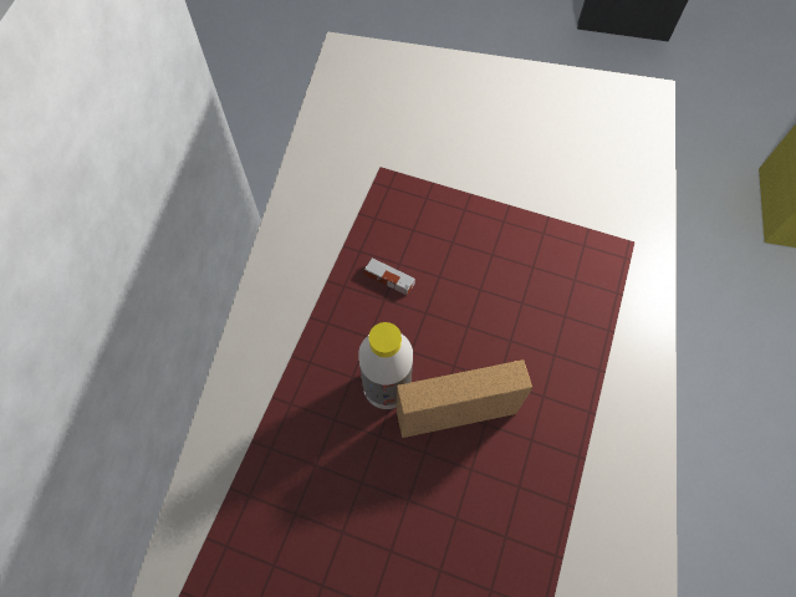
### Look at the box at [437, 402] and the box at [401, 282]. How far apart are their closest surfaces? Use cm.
13.7

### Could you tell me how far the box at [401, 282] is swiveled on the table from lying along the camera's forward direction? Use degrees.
62

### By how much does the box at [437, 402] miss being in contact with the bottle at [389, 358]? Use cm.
0.5

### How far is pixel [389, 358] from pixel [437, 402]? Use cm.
6.3

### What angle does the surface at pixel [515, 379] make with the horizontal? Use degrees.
0

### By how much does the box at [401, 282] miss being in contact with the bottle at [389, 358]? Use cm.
8.8

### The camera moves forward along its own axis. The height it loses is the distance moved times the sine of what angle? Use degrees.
64

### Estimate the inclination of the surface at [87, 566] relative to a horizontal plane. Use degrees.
90

